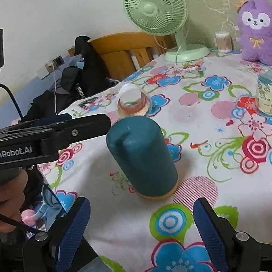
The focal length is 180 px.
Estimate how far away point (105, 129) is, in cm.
15.3
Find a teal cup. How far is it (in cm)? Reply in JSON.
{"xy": [142, 156], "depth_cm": 17.7}
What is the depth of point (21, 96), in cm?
115.2
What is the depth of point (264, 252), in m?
0.062
